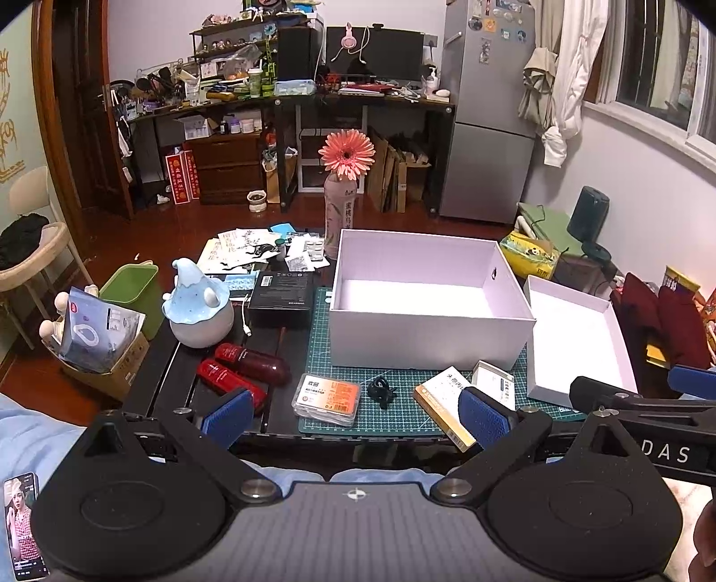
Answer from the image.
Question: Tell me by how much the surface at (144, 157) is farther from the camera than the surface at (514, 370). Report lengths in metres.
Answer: 1.59 m.

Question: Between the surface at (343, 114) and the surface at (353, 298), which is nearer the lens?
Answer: The nearer one is the surface at (353, 298).

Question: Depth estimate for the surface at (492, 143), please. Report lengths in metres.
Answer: The surface at (492, 143) sits about 1.58 m away.

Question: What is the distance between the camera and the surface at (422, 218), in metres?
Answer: About 1.97 m.

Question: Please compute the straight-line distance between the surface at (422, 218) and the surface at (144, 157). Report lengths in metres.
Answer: Best guess: 2.25 m.

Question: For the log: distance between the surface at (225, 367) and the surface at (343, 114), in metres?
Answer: Roughly 1.94 m in a straight line.

